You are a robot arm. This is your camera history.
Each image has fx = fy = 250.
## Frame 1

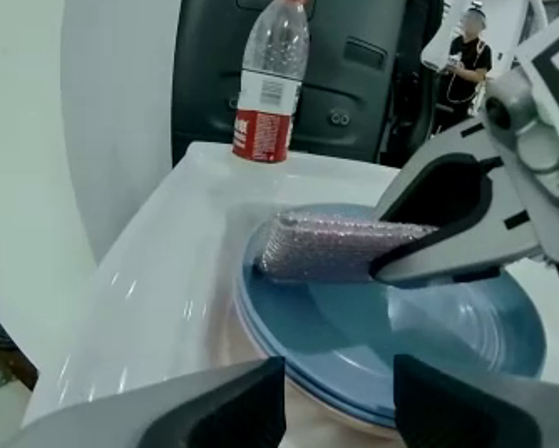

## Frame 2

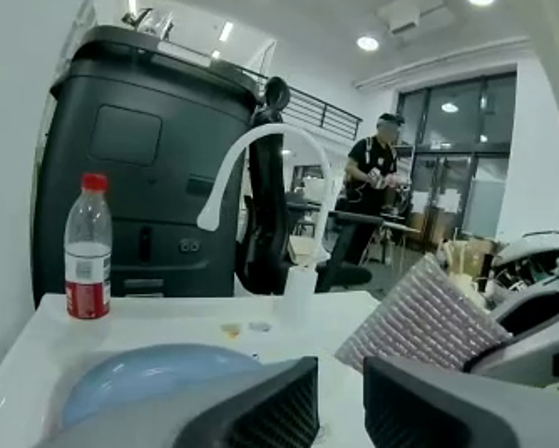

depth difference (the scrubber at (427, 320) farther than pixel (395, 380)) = 5.3 centimetres
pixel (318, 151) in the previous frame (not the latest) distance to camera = 60.3 centimetres
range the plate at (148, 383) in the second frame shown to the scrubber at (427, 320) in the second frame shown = 34.3 centimetres
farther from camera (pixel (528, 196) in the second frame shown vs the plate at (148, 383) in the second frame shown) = pixel (528, 196) in the second frame shown
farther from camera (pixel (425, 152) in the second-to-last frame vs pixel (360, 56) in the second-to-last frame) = pixel (360, 56) in the second-to-last frame
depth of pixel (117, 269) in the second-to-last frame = 14.9 centimetres
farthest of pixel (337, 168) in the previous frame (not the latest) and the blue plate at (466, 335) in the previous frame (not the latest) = pixel (337, 168) in the previous frame (not the latest)
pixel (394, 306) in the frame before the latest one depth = 14.5 centimetres
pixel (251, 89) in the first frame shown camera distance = 23.6 centimetres
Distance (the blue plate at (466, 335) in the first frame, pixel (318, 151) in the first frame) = 54.2 centimetres
